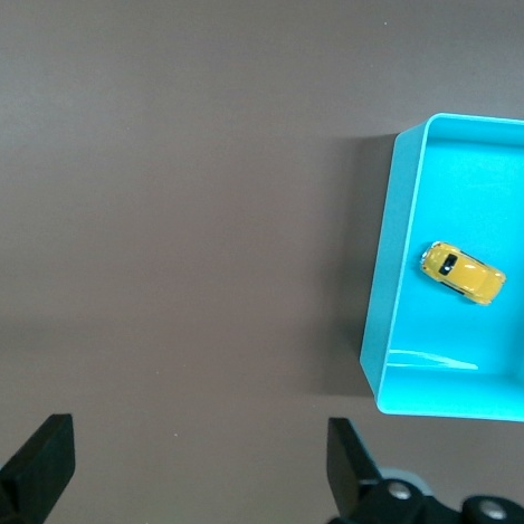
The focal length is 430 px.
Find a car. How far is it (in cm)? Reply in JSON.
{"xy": [463, 274], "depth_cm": 51.3}
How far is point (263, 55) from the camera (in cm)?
49.1
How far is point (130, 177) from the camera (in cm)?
51.9
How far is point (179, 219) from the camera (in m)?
0.53
